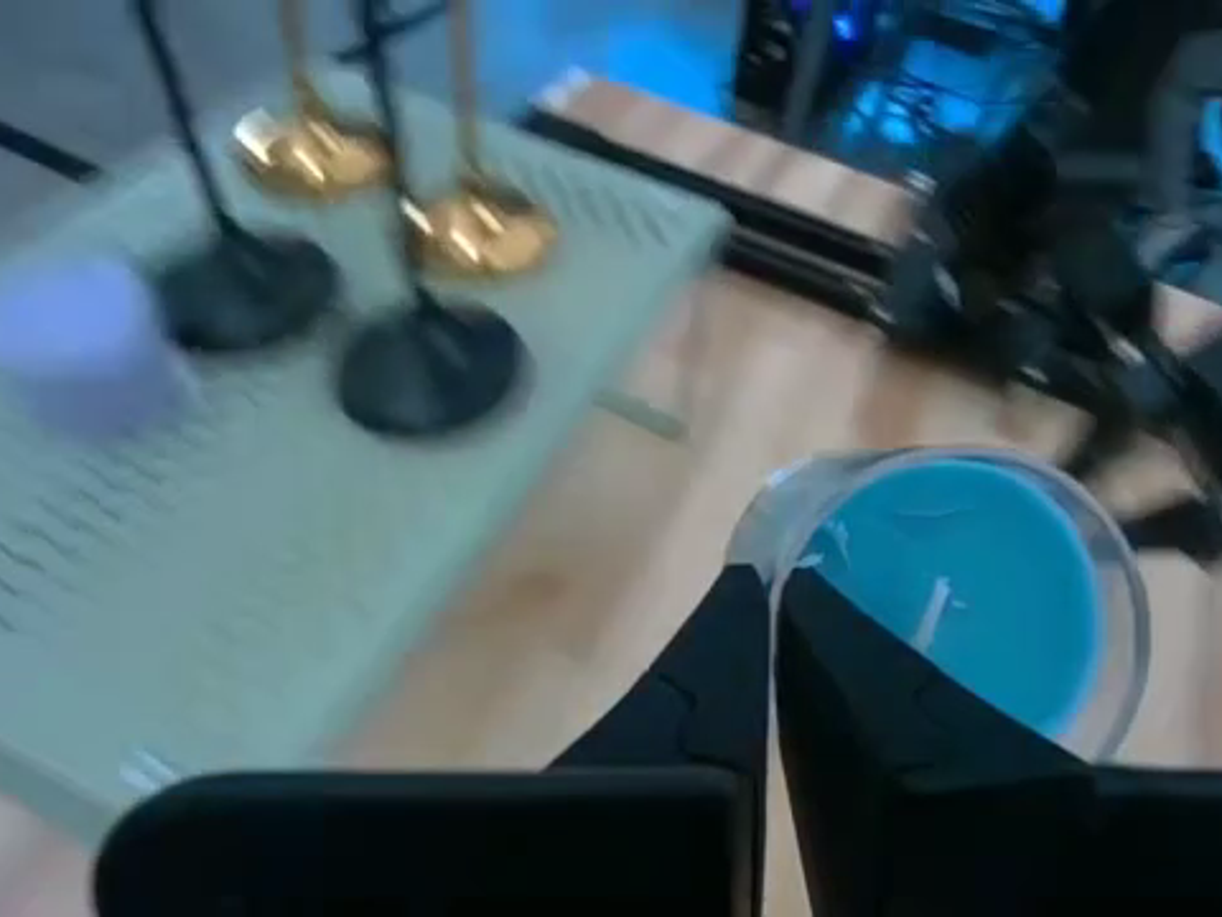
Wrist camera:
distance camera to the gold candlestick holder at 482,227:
33.6cm
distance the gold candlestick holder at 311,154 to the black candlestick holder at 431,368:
14.6cm
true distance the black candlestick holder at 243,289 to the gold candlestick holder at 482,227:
9.3cm
